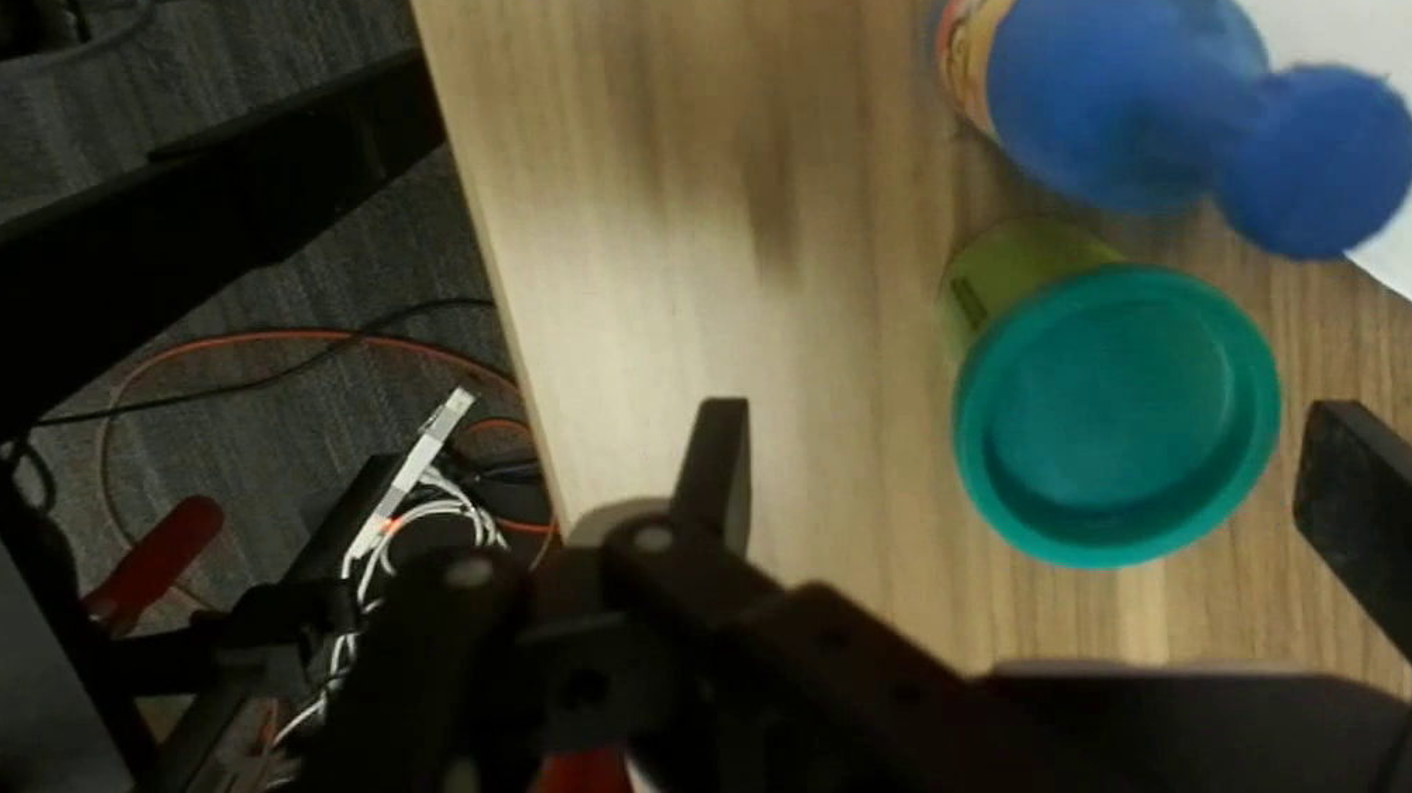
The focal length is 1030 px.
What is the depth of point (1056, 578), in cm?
23.4
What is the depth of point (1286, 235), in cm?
9.0
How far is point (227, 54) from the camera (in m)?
1.181
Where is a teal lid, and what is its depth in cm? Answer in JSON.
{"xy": [1120, 383], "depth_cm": 16.2}
